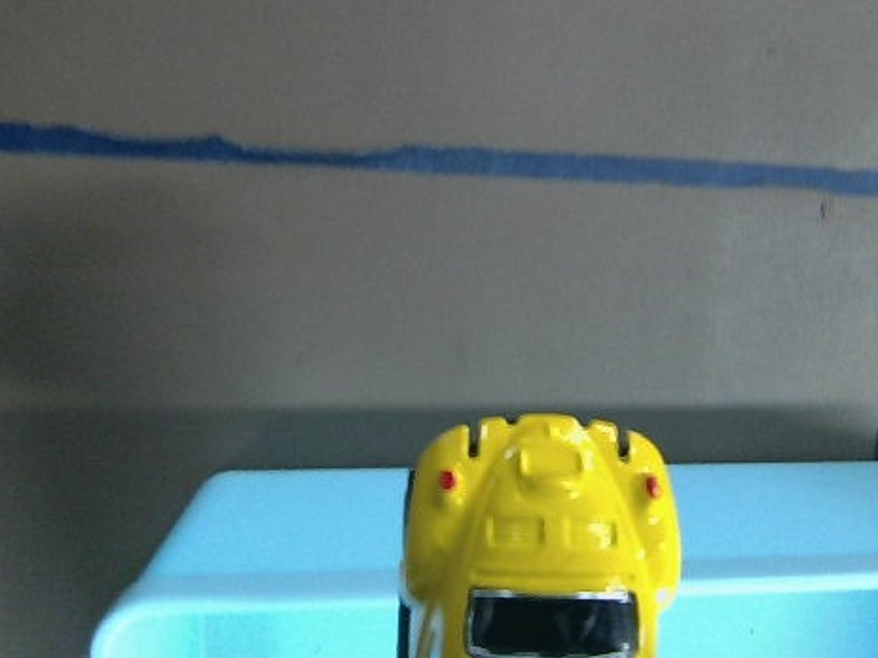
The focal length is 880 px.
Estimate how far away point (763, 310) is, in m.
0.325
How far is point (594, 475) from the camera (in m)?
0.140
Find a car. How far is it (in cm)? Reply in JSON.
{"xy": [541, 518], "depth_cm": 13.5}
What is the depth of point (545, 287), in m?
0.313
